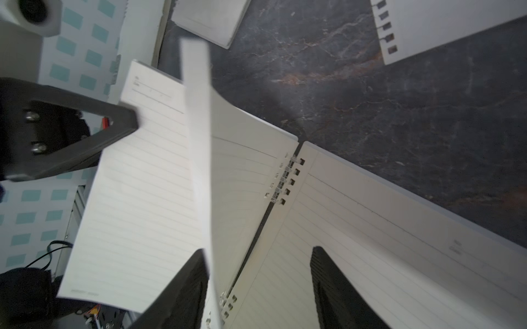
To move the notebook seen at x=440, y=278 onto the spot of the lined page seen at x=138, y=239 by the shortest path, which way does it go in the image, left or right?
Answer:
left
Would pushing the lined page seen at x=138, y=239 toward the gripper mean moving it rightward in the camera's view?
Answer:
yes
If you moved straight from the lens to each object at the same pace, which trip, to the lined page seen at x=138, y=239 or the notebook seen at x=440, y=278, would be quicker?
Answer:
the notebook
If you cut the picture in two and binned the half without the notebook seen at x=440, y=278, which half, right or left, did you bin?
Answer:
left
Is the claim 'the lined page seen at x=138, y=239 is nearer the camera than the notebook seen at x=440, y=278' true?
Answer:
no
